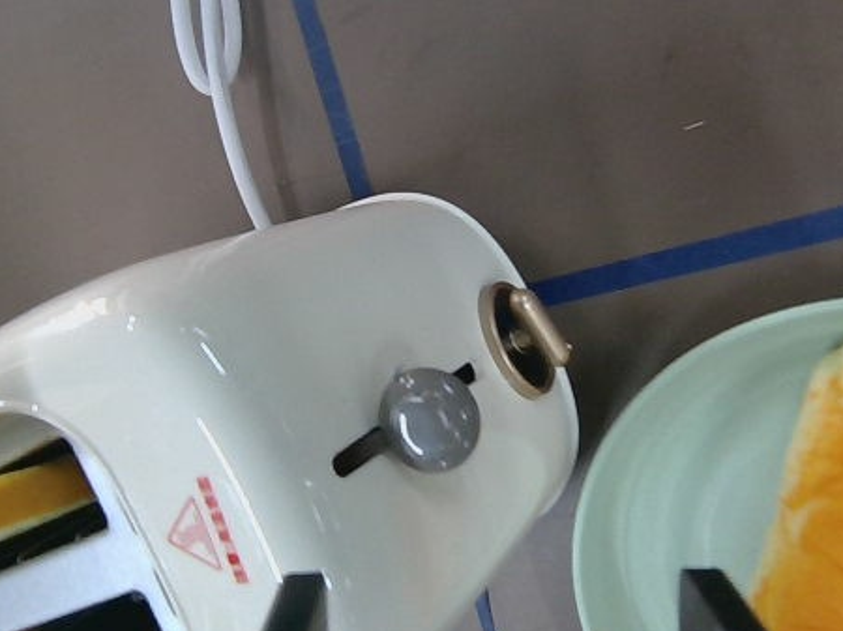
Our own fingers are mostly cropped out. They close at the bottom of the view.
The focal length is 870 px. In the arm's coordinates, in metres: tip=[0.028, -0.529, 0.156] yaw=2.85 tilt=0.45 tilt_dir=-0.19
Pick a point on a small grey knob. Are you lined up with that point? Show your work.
Small grey knob: pixel (429, 409)
Where the gripper would land: (658, 411)
Gap right in the image ≈ -0.027 m
Gap up in the image ≈ 0.027 m
Image right, in the arm's axes = (cos(yaw), sin(yaw)) = (cos(2.85), sin(2.85)) = (-0.958, 0.287)
Image up, in the arm's axes = (-sin(yaw), cos(yaw)) = (-0.287, -0.958)
Move = gap right * image right + gap up * image up = -0.027 * (-0.958, 0.287) + 0.027 * (-0.287, -0.958) = (0.018, -0.034) m
Goal = tip + move = (0.028, -0.529) + (0.018, -0.034) = (0.046, -0.563) m
Distance to move = sqrt(0.018^2 + (-0.034)^2) = 0.038 m
Lined up (within 0.02 m)? 0.038 >= 0.02, so no
